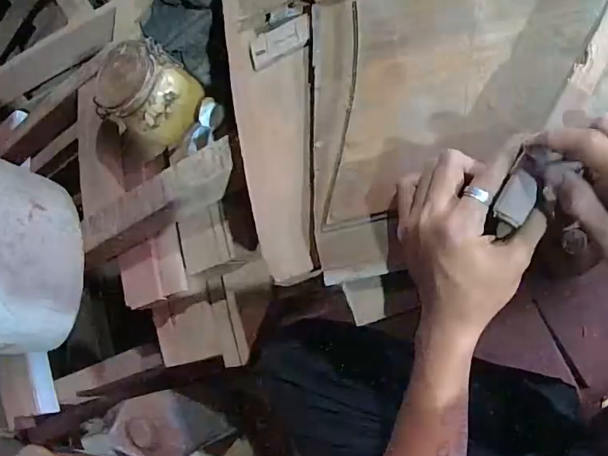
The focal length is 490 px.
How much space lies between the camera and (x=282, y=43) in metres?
0.488

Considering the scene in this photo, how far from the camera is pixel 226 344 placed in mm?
667

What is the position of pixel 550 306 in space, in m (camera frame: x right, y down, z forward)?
(0.498, 0.174, 0.917)

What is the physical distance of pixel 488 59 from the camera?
1.199ft

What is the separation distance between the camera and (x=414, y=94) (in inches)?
15.51

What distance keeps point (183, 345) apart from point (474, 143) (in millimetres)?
506

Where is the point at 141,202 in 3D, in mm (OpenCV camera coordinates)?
(-209, -26, 602)

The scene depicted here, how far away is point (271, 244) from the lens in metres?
0.467

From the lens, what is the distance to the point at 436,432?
1.126ft

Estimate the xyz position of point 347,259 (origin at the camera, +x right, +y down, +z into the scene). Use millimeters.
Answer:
(36, 26, 414)

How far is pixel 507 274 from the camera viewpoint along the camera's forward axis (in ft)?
1.038

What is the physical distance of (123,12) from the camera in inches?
31.37

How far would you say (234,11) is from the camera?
536 mm
